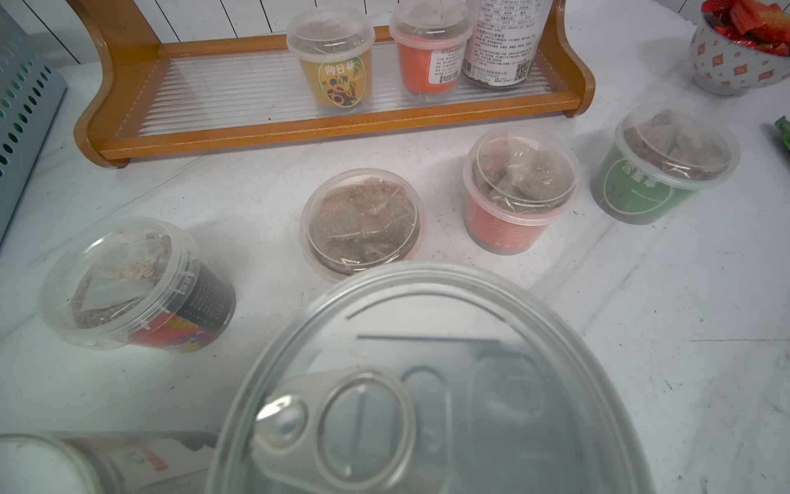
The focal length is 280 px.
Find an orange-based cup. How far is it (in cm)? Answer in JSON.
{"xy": [522, 179], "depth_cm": 17.7}
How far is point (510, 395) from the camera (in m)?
0.094
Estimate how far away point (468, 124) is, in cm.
28.7
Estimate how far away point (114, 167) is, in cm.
26.1
